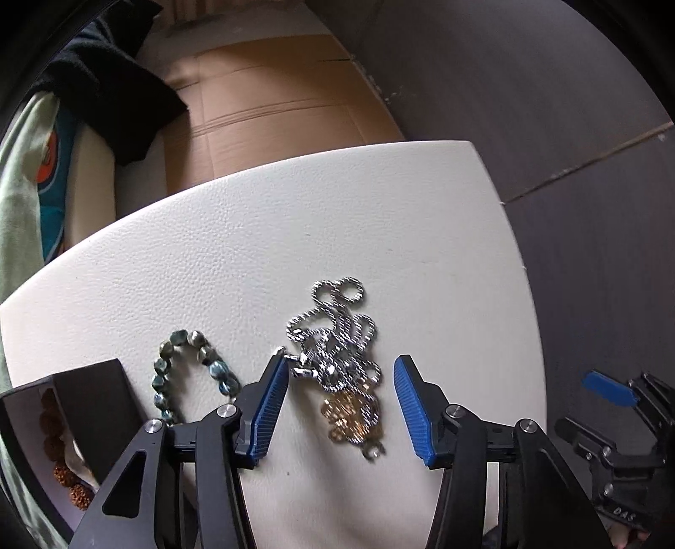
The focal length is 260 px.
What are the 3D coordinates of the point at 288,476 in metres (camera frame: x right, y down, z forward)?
(-0.029, 0.106, 0.122)

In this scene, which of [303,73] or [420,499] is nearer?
[420,499]

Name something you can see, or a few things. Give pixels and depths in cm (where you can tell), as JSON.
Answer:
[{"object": "tangled chains", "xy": [341, 359]}, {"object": "white tabletop", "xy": [379, 220], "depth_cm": 14.7}, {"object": "dark box", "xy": [90, 415]}, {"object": "blue-green bead bracelet", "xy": [192, 373]}]

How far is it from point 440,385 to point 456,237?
0.097 m

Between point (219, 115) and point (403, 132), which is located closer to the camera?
point (219, 115)

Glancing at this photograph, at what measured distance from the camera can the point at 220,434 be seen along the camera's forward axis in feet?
0.199

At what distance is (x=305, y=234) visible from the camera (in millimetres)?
136

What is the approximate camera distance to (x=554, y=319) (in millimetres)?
436

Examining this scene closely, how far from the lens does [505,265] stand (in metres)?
0.167

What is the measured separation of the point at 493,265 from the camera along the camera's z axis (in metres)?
0.165

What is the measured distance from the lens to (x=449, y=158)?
164 millimetres

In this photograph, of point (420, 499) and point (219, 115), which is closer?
point (420, 499)

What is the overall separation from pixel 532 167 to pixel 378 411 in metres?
0.543

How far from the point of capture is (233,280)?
12.5cm

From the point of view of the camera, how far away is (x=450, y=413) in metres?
0.074

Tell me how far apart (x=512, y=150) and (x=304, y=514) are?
648 mm

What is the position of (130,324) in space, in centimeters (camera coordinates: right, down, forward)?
(-11.4, 1.7, 10.8)

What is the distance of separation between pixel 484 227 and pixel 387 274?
90 mm
